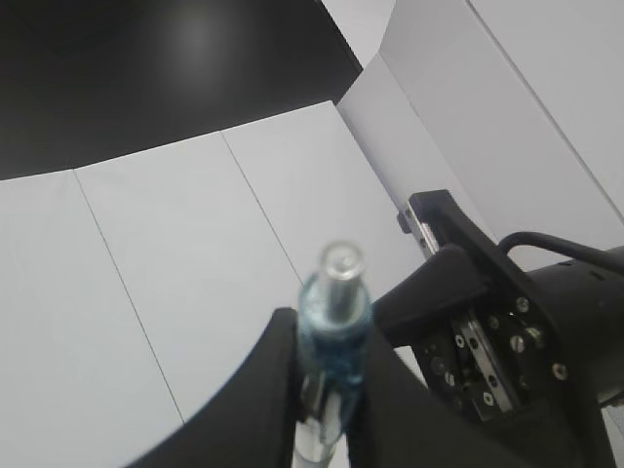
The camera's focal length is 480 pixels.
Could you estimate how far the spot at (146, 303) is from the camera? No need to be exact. ~81 cm
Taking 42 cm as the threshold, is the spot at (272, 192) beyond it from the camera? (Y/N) Y
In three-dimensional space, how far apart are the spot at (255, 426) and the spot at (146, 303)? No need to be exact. ~79 cm
